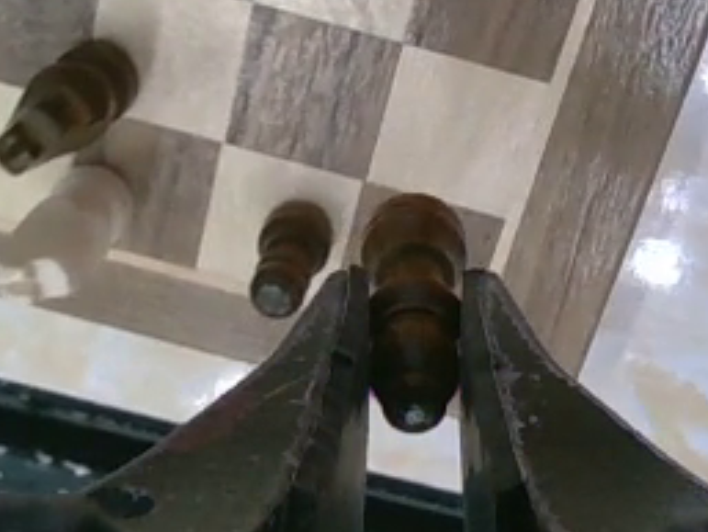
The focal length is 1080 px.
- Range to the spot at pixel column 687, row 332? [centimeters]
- Its depth is about 25.8 centimeters.
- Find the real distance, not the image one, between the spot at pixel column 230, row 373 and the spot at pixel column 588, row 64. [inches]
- Roughly 5.0 inches.
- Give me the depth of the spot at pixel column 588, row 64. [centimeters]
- 20.5 centimeters, roughly.
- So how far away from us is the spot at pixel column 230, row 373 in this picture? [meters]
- That's 0.280 meters.
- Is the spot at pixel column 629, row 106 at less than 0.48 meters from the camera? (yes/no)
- Yes
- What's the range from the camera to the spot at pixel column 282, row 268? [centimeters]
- It's 21.1 centimeters away.
